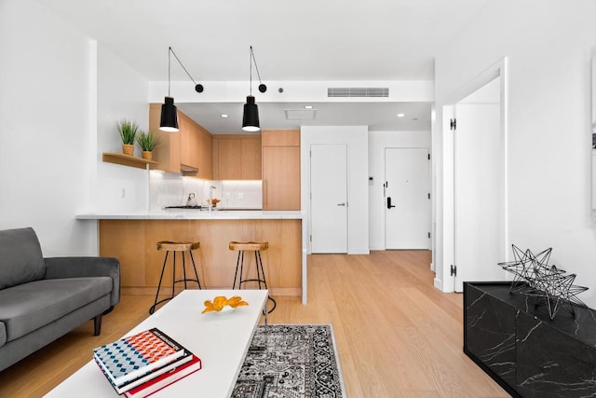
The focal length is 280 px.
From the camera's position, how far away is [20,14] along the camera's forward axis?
7.81ft

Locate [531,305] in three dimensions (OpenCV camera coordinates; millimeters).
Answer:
(1332, 606, 1616)

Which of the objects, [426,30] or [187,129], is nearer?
[426,30]

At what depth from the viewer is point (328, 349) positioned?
203 cm

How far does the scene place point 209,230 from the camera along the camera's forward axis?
10.5ft

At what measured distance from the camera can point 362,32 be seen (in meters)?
2.90

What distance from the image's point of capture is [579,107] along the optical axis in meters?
1.62

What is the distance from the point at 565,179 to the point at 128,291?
4016mm

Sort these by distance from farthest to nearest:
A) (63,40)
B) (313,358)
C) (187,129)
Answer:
(187,129) > (63,40) > (313,358)

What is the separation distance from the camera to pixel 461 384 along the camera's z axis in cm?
168

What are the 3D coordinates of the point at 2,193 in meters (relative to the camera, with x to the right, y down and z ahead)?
(-2.33, -0.04, 2.23)

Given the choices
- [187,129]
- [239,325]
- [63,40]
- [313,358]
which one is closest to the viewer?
[239,325]

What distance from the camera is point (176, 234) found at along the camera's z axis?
3.21 metres

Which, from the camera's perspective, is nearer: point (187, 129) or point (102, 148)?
point (102, 148)

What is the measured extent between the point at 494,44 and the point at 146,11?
306 centimetres

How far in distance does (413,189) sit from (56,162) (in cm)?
559

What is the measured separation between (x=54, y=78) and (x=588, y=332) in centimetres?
427

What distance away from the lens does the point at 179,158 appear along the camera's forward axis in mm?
4434

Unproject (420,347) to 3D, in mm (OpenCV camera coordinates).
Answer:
(905, 1094, 2092)

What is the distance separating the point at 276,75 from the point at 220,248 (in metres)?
2.44

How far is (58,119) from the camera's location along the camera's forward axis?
8.97ft

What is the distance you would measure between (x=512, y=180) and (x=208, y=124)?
187 inches

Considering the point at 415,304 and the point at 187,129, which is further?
the point at 187,129
